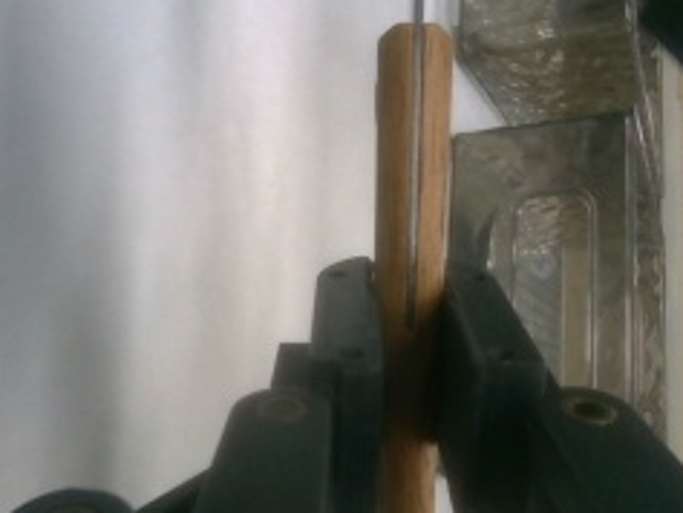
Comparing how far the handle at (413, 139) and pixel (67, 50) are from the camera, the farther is pixel (67, 50).
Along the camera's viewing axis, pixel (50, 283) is 11 centimetres out.
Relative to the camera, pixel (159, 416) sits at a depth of 13 centimetres.
